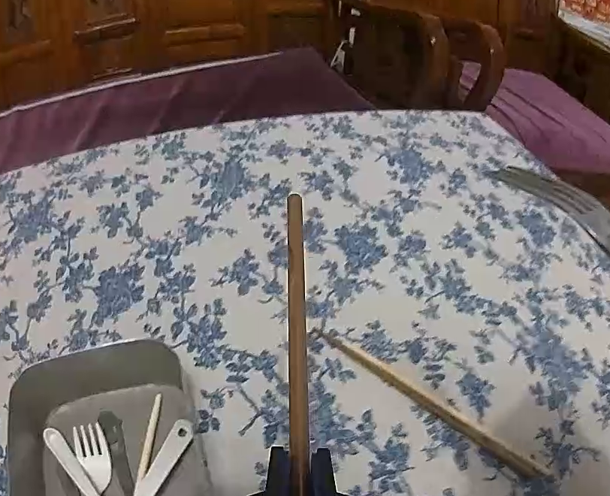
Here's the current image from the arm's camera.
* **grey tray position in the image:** (30, 392)
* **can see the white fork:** True
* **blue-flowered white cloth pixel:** (451, 256)
